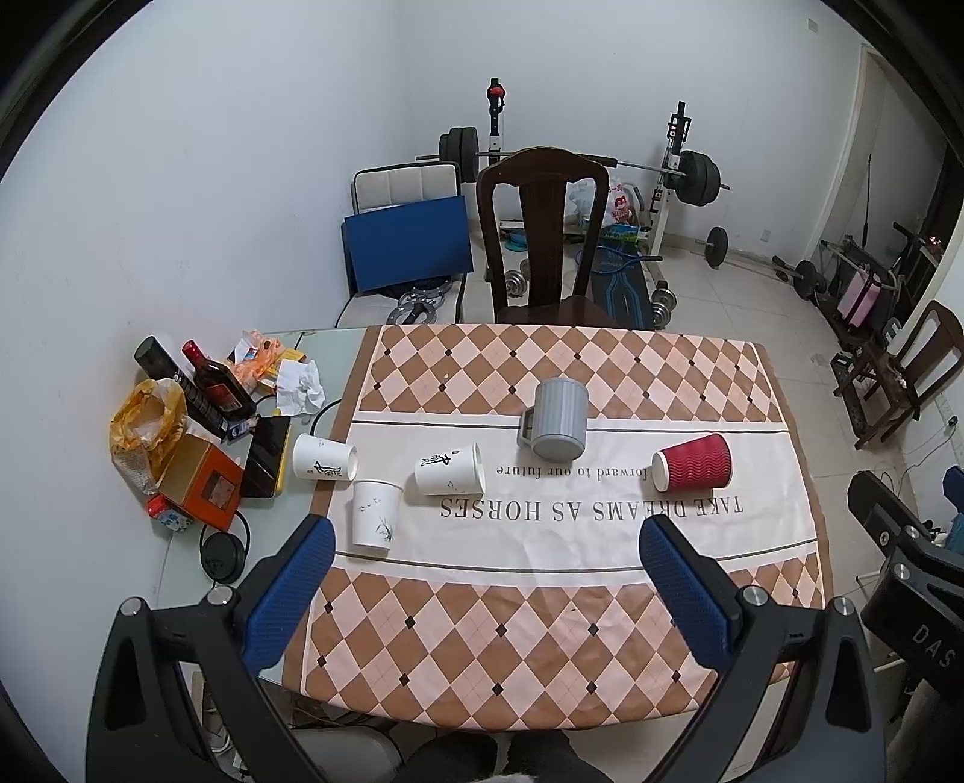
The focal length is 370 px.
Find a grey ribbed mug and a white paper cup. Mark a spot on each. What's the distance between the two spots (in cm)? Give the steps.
Grey ribbed mug: at (553, 425), depth ≈ 52.8 cm
White paper cup: at (453, 471), depth ≈ 50.9 cm
Difference across the image ≈ 15.7 cm
Depth difference = 52.8 - 50.9 = 1.9 cm
Distance = sqrt(difference across the image^2 + depth difference^2) = sqrt(15.7^2 + 1.9^2) = 15.8 cm
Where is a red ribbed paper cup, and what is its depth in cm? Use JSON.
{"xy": [701, 463], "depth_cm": 48.1}
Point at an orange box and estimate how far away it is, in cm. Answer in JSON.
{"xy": [202, 479], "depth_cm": 45.6}
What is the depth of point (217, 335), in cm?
63.1
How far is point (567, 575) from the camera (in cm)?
47.6
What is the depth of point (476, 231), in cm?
247.7
